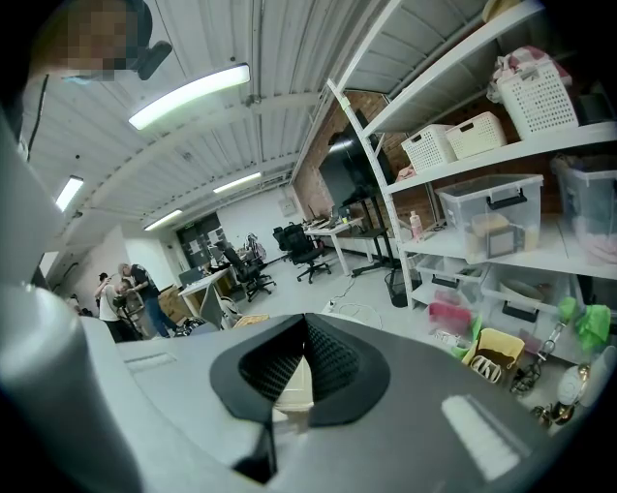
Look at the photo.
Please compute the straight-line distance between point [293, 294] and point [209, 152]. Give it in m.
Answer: Approx. 2.758 m
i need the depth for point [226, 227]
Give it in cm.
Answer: Approx. 410.4 cm
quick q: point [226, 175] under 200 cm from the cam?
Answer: No
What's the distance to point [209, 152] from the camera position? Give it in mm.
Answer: Approx. 1968 mm
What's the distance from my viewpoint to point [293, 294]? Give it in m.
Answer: Approx. 2.117 m
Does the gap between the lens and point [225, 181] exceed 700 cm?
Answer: No
